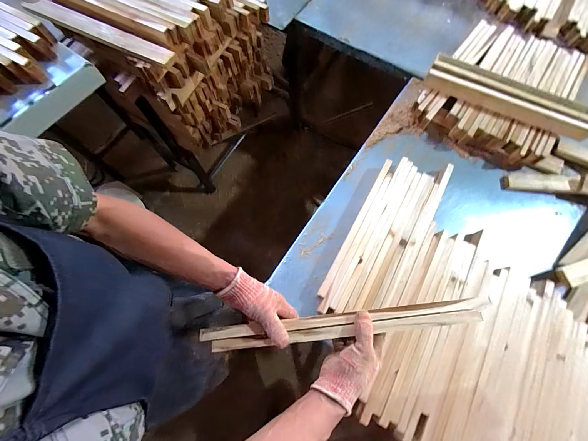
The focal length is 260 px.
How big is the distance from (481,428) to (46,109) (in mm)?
1260

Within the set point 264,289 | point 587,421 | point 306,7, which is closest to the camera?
point 264,289

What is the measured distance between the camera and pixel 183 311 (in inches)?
20.73

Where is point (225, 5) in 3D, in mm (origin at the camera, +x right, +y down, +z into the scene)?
(-192, -605, 746)

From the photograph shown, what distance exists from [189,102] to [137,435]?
84.7 centimetres

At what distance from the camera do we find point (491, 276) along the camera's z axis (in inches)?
27.46

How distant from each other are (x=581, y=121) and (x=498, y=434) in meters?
0.866

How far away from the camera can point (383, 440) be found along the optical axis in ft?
3.747

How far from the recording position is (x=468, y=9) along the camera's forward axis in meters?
1.061

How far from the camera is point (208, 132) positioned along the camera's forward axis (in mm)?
1016

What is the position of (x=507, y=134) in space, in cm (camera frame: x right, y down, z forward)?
(64.9, -26.2, 80.4)

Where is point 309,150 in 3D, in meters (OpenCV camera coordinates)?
(0.089, -0.413, 1.557)

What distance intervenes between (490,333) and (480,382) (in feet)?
0.369

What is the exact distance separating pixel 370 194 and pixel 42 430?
2.425 ft

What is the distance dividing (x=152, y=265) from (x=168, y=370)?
21.6cm

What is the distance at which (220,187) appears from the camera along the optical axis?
154.9 centimetres

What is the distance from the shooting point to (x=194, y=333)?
22.56 inches

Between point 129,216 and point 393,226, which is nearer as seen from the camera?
point 129,216

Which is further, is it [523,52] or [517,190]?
[523,52]

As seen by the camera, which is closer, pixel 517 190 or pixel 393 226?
pixel 393 226

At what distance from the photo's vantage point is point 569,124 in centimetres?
77.6

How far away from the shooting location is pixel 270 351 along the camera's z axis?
1235mm

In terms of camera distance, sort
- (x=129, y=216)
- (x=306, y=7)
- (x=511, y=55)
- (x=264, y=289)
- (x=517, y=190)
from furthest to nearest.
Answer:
(x=306, y=7) > (x=511, y=55) > (x=517, y=190) > (x=264, y=289) > (x=129, y=216)
